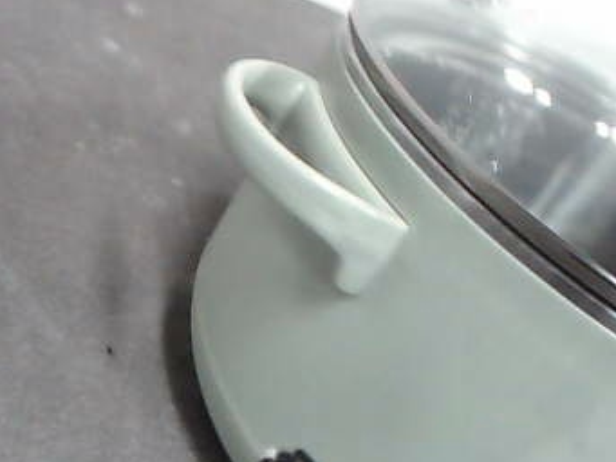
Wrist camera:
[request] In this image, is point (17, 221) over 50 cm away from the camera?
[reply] no
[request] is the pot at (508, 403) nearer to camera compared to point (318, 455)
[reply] yes
